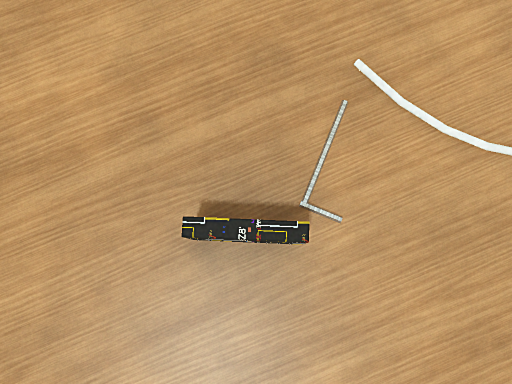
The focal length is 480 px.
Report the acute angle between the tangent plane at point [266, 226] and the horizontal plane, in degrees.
1
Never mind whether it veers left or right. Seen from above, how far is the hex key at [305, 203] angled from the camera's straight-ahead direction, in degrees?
24
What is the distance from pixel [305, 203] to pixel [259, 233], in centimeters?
6.5
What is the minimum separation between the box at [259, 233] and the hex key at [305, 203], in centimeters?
1.3
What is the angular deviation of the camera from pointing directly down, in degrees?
8
